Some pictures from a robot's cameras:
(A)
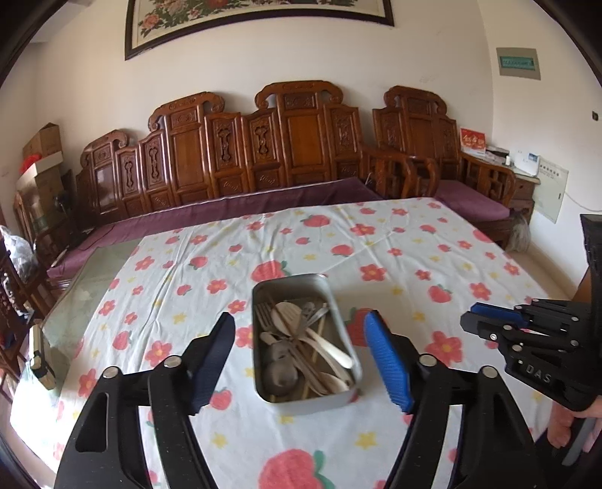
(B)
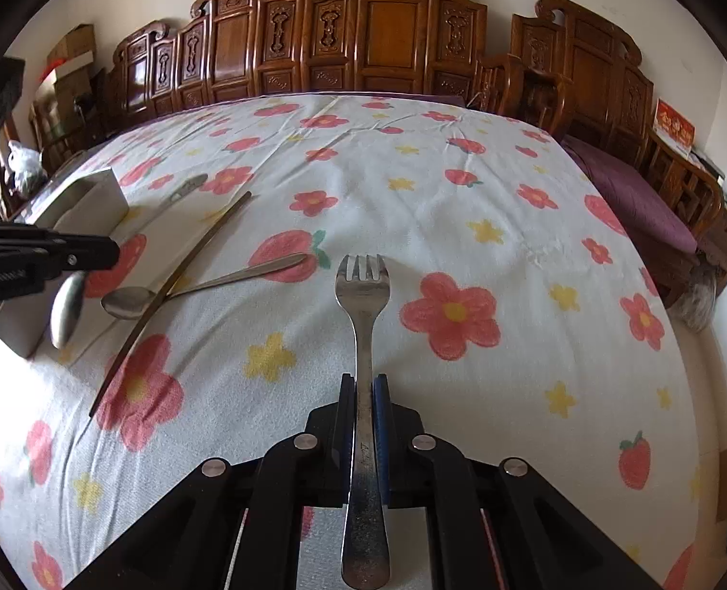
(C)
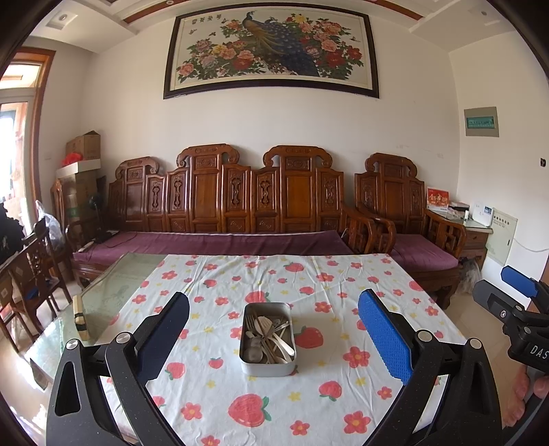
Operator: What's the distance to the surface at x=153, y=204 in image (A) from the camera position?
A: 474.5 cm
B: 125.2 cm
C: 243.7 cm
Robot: B
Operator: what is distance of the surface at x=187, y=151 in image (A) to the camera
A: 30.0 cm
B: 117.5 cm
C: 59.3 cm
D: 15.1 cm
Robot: B
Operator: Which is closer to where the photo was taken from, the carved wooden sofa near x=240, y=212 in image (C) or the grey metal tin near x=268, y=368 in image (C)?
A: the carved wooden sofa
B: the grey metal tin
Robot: B
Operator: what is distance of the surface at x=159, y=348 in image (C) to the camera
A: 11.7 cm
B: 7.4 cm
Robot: B
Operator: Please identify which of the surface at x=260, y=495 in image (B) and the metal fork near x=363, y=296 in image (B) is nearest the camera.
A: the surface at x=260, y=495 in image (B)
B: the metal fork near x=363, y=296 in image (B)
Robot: A
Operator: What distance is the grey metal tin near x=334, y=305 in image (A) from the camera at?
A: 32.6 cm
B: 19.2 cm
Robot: A
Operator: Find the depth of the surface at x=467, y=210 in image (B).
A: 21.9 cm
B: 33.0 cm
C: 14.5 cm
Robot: A
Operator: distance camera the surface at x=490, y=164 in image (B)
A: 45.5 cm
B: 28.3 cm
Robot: B
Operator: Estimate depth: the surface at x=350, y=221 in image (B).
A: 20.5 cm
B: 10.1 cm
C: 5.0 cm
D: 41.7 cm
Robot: A
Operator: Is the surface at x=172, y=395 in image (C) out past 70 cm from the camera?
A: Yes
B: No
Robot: B
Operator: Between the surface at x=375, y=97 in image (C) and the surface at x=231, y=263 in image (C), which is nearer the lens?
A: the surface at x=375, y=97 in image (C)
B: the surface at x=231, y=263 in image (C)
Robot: B
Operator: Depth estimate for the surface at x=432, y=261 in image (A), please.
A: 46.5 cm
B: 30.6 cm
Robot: A
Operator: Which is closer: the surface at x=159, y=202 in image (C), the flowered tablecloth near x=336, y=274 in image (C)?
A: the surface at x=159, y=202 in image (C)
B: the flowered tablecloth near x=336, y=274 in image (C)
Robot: B
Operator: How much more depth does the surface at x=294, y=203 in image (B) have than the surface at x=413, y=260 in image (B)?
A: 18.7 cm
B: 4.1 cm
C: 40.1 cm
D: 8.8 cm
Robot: B
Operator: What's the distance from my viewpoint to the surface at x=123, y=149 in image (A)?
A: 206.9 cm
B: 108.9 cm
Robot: B
